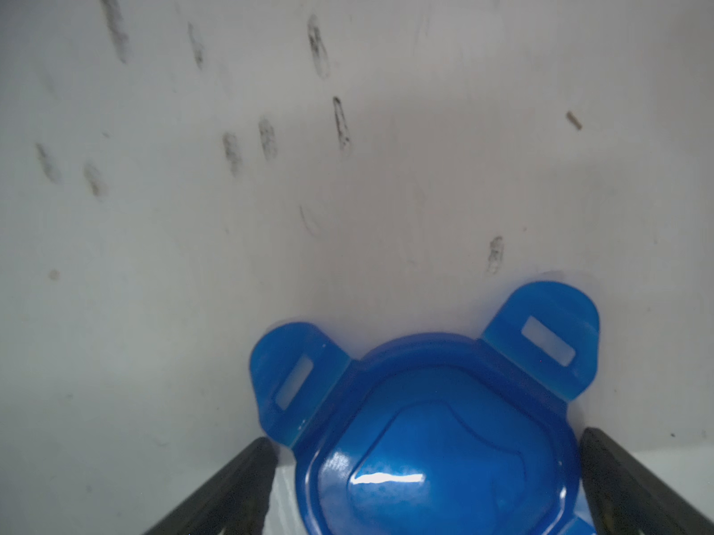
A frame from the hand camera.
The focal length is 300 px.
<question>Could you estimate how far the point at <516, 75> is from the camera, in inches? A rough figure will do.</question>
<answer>Roughly 3 inches from the viewpoint.</answer>
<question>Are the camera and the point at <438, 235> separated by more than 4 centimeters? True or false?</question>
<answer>True.</answer>
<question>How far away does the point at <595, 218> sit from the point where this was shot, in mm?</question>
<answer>It's about 77 millimeters away.</answer>
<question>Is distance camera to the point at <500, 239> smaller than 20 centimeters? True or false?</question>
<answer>True.</answer>
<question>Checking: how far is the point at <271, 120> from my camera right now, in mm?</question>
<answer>92 millimeters, roughly.</answer>
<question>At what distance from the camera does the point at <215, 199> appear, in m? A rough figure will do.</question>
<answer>Approximately 0.10 meters.</answer>
